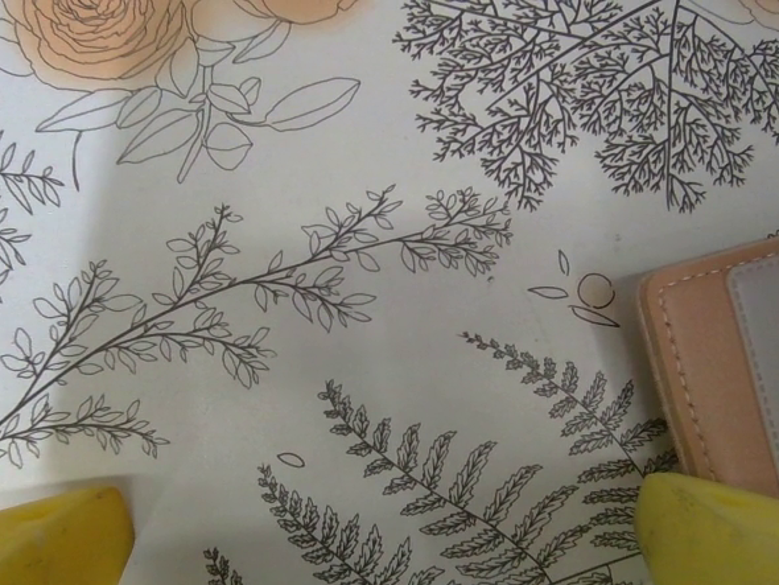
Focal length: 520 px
Q1. How close are the fingertips to the brown card holder at x=691, y=324, distance-wise, in mm?
A1. 65

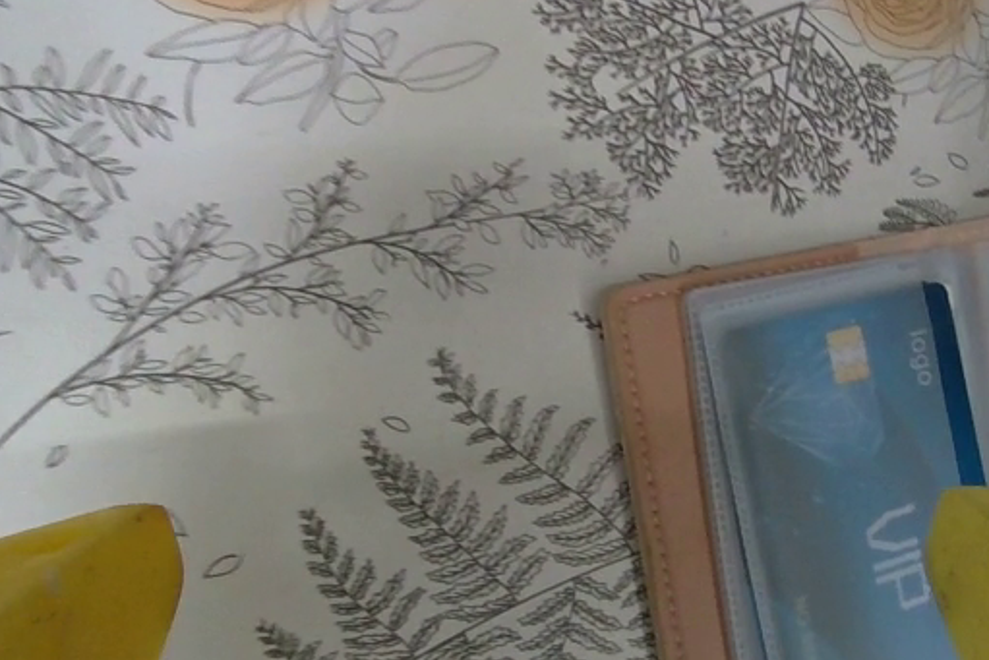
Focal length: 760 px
Q2. How close are the fingertips to the brown card holder at x=643, y=314, distance-wise, in mm?
A2. 67

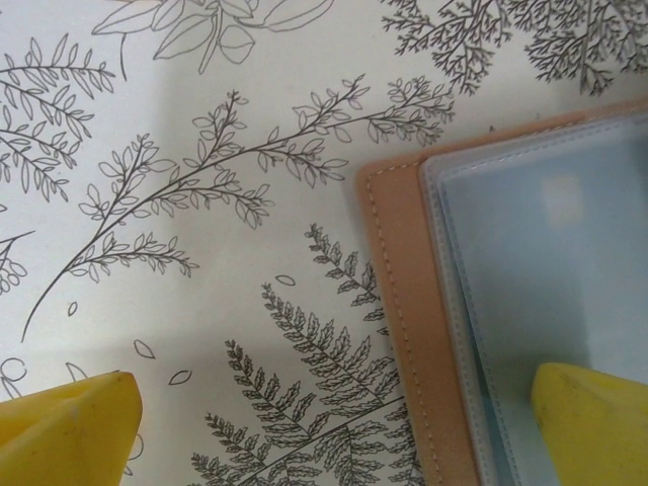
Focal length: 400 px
Q3. How close are the fingertips to the wallet at x=507, y=235, distance-wise, in mm?
A3. 57

